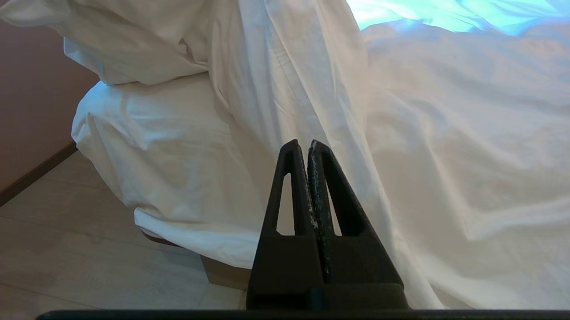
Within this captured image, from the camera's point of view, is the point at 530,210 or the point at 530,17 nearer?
the point at 530,210

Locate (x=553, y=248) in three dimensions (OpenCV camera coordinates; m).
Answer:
(0.267, 0.088, 0.283)

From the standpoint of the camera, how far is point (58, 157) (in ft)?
3.803

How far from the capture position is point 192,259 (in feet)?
2.769

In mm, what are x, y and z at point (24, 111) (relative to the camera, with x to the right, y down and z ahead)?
(-946, -179, 1027)

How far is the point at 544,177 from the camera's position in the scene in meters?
0.276

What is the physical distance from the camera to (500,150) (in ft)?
0.895

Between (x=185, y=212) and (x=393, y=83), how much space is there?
40.8cm

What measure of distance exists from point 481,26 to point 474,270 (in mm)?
501

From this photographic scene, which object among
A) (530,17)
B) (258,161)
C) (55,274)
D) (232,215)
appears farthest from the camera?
(55,274)

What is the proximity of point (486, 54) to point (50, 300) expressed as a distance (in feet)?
3.610

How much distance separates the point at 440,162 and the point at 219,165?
31.2 centimetres

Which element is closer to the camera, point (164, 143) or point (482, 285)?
point (482, 285)

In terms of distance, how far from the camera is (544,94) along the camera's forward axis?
31.9 centimetres

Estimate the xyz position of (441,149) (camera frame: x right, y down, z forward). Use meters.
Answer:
(0.149, -0.011, 0.274)

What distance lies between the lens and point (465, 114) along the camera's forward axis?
286mm

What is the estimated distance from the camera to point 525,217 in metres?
0.279

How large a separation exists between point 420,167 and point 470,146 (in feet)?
0.176

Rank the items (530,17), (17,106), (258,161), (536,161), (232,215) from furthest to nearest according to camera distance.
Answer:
1. (17,106)
2. (530,17)
3. (232,215)
4. (258,161)
5. (536,161)

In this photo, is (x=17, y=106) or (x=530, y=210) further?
(x=17, y=106)

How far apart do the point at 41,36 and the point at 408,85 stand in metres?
1.323

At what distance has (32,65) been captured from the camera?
40.49 inches

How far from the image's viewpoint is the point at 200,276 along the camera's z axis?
0.801m
